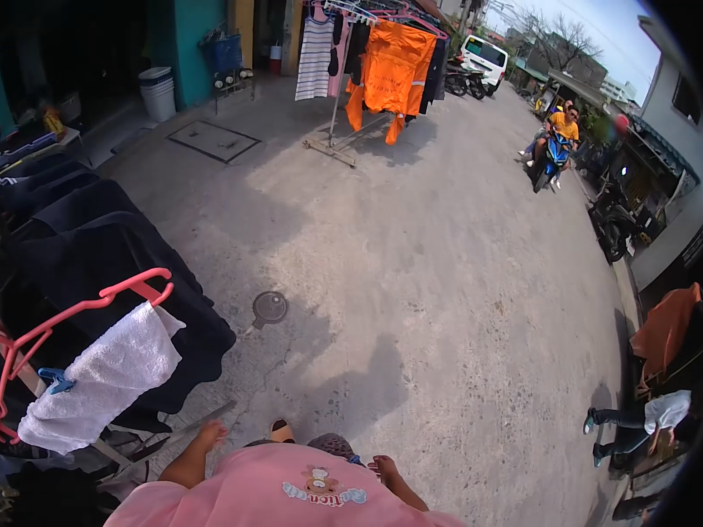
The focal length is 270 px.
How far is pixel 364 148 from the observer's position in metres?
2.467

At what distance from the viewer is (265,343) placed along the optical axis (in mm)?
1267

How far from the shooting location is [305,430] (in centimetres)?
105.1

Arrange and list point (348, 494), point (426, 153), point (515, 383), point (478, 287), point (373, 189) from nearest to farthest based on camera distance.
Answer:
point (348, 494), point (515, 383), point (478, 287), point (373, 189), point (426, 153)

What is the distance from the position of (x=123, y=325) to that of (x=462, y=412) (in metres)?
1.578

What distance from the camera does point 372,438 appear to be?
110.0 centimetres

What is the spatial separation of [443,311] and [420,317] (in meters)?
0.182

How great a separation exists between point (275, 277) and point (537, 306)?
6.699 ft

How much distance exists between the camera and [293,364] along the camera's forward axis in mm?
1249

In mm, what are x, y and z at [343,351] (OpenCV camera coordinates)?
(-34, 458, 1361)

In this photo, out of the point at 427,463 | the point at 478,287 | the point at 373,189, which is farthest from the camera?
the point at 373,189

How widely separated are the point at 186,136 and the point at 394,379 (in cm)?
277.9

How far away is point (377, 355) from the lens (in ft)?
4.548

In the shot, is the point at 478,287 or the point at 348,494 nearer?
the point at 348,494

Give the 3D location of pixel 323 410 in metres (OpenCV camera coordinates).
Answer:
(-0.119, 0.701, 1.141)

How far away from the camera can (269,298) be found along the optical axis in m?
1.422

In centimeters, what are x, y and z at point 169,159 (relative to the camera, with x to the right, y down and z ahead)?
(-164.6, -97.6, 192.6)

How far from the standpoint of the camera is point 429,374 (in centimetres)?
137.6

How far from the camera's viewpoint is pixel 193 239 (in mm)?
1471

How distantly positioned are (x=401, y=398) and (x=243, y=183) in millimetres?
1790

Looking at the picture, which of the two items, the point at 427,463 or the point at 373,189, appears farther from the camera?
the point at 373,189

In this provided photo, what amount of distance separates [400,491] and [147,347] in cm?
54.7
